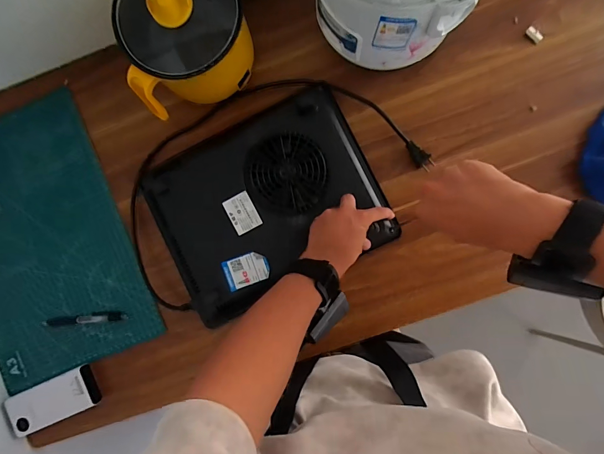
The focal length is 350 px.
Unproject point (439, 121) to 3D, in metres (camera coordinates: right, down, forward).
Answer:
(0.217, -0.166, 0.556)

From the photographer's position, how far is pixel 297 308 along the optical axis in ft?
1.114

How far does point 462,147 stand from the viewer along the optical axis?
56.1 centimetres

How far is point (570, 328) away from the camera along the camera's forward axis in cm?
112.0

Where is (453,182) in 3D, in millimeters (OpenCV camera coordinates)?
(143, -42, 331)

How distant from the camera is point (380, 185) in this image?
1.812 ft

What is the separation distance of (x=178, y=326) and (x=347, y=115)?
45.3 cm

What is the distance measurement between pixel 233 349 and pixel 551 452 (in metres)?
0.227

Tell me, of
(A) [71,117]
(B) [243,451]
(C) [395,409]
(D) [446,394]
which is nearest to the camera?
(B) [243,451]

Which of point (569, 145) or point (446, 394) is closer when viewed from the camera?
point (446, 394)

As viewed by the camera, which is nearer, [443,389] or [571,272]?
[571,272]

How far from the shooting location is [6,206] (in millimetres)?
603

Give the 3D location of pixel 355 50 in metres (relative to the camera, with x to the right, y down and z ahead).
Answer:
(0.076, -0.250, 0.498)

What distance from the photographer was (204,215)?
0.519m

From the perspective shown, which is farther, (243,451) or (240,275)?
(240,275)

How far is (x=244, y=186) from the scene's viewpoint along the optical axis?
525 mm

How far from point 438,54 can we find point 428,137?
0.135 meters

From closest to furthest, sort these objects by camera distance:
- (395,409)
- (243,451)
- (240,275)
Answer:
(243,451)
(395,409)
(240,275)

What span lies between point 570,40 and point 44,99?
33.88 inches

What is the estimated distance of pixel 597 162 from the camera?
50.8 cm

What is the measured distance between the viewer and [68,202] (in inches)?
23.78

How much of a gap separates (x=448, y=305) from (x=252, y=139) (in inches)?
15.62

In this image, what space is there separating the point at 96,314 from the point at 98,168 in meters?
0.253
